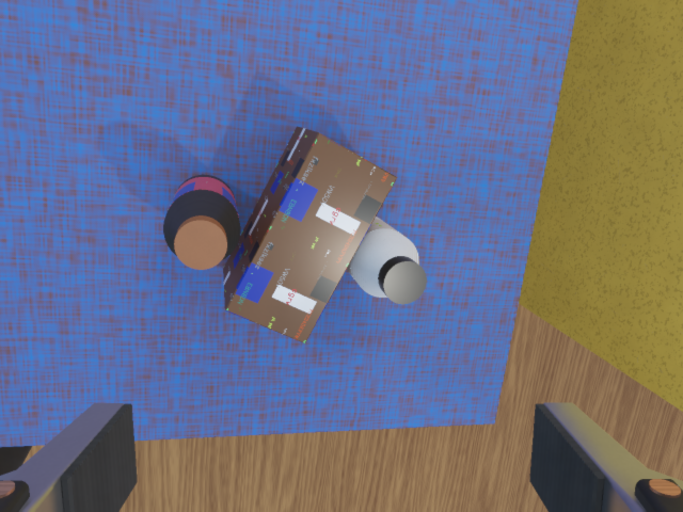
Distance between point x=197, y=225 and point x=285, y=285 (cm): 8.2
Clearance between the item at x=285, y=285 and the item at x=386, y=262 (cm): 0.4
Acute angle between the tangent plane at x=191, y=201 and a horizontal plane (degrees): 67
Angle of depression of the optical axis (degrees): 69
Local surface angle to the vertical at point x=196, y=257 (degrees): 90
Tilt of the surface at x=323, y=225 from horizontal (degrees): 0
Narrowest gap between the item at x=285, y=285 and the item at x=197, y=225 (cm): 1.2
